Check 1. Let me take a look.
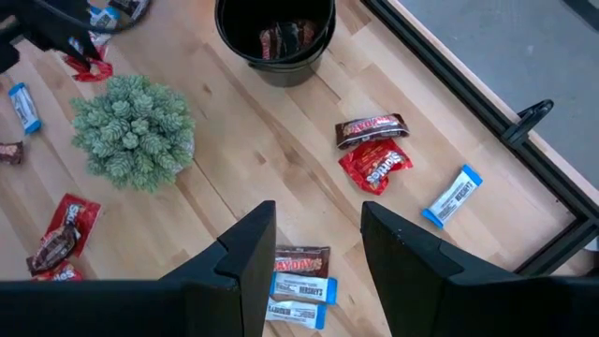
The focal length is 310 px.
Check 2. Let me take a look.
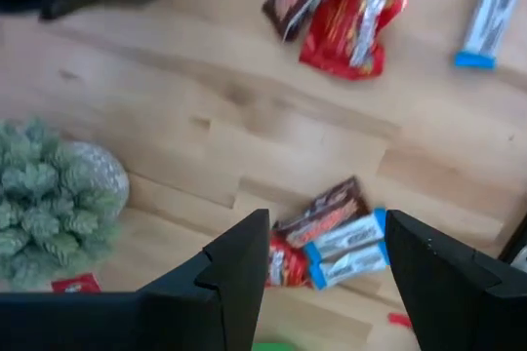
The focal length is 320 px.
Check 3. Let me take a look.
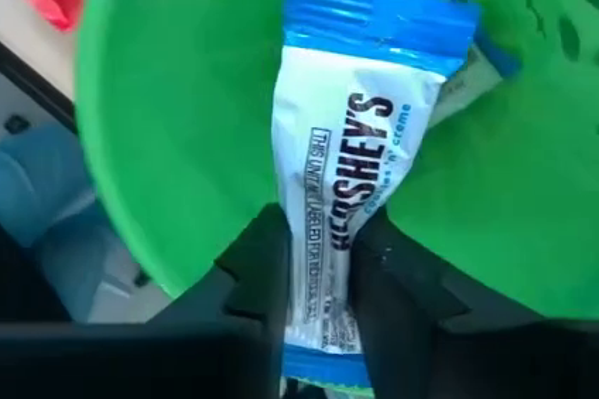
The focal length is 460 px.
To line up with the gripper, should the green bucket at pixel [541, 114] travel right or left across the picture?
Left
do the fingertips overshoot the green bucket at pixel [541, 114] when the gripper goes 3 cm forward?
Nope
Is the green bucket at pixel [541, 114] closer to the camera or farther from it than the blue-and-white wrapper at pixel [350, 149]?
Farther
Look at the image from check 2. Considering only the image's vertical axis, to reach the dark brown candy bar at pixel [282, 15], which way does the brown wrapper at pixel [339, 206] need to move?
Up
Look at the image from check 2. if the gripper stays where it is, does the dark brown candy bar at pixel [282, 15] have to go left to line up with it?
Nope
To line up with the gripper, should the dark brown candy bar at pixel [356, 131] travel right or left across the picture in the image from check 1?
Left
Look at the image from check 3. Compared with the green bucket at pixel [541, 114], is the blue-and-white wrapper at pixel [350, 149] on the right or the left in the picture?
Left
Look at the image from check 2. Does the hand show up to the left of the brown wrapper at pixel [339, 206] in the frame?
Yep
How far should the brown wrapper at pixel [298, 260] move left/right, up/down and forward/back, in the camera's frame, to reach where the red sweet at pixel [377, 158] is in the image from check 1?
Right: 11 cm, up: 13 cm, forward: 2 cm
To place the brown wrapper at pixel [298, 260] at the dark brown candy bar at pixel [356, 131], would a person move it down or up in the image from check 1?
Up
